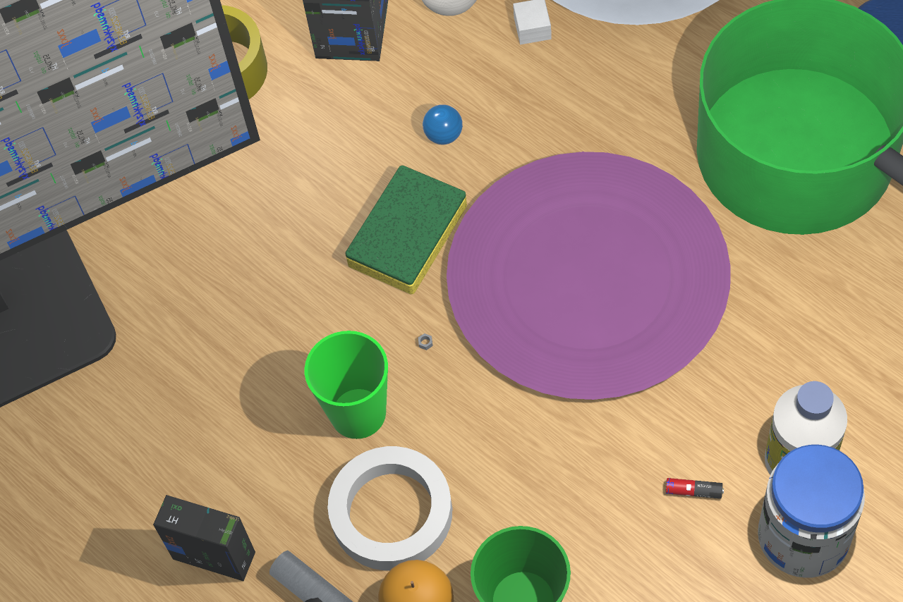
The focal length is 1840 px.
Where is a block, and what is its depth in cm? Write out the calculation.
Pixel: (532, 21)
Opposite edges: (515, 24), (549, 18)
Size in pixels = sqrt((549 - 515)^2 + (24 - 18)^2) = 35 px
True size: about 3.5 cm
Distance = focal length * true size / size in pixels = 1840 * 3.5 / 35 = 184.0 cm
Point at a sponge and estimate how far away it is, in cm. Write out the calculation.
Pixel: (406, 229)
Opposite edges: (376, 279), (436, 179)
Size in pixels = sqrt((436 - 376)^2 + (279 - 179)^2) = 117 px
True size: about 11.7 cm
Distance = focal length * true size / size in pixels = 1840 * 11.7 / 117 = 184.0 cm
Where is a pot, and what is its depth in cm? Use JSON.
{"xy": [801, 115], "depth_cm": 183.2}
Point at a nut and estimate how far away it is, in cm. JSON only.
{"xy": [423, 338], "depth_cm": 174.3}
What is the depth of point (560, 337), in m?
1.733
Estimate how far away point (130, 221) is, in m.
1.830
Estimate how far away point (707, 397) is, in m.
1.698
